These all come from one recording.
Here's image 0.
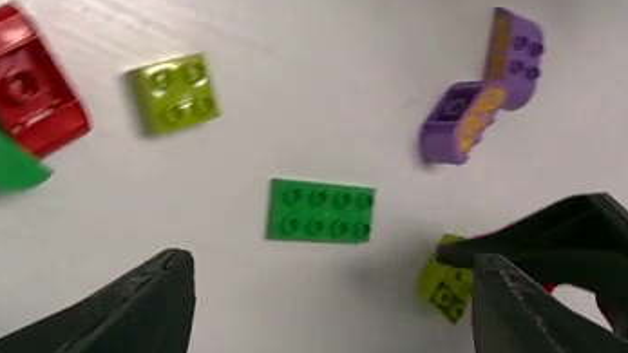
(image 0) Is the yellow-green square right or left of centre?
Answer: left
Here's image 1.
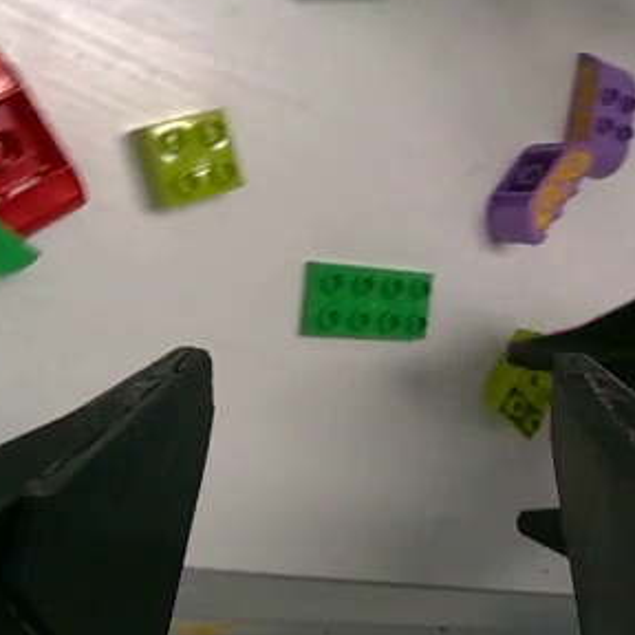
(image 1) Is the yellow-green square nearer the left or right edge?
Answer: left
